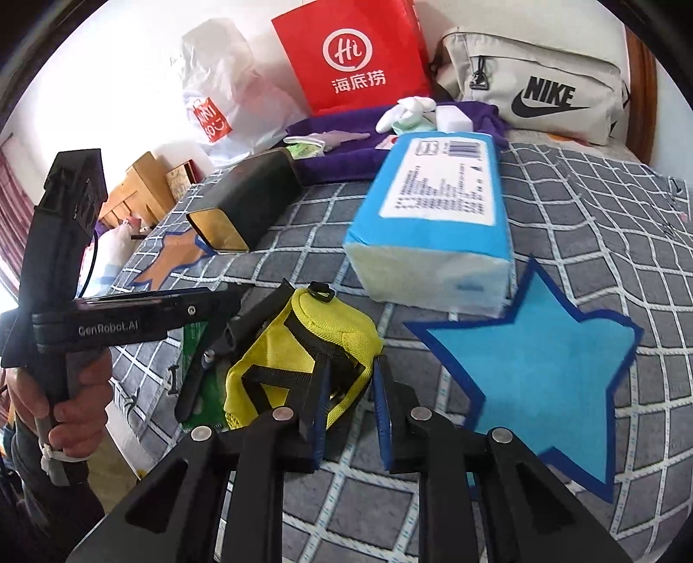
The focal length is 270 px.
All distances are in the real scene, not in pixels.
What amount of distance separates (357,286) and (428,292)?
0.193ft

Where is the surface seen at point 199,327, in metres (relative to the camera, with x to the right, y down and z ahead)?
(-0.132, 0.028, 0.204)

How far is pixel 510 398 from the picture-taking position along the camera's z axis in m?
0.114

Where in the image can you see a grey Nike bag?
[537, 91]

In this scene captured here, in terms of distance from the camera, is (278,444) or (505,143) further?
(505,143)

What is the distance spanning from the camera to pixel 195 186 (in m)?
0.479

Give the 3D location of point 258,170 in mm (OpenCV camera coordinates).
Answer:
(-100, -133, 250)

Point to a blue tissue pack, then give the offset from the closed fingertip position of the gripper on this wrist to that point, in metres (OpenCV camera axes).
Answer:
[438,217], offset (0.044, -0.077, 0.002)

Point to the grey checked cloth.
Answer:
[585, 208]

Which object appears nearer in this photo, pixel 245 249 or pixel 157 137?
pixel 245 249

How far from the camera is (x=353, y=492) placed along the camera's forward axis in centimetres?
10.9

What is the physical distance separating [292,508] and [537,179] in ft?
1.136

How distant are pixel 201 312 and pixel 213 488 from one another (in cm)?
11.6

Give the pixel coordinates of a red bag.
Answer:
(351, 52)

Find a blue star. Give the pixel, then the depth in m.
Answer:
(537,355), 0.121 m

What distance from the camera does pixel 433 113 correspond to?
0.306 m

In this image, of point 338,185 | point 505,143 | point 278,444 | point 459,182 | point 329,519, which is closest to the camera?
point 278,444

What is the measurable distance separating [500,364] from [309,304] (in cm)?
11.0

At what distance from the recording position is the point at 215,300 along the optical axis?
0.509ft

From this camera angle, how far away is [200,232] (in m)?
0.268

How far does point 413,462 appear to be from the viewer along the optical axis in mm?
65

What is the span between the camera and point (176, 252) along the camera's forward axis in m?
0.320
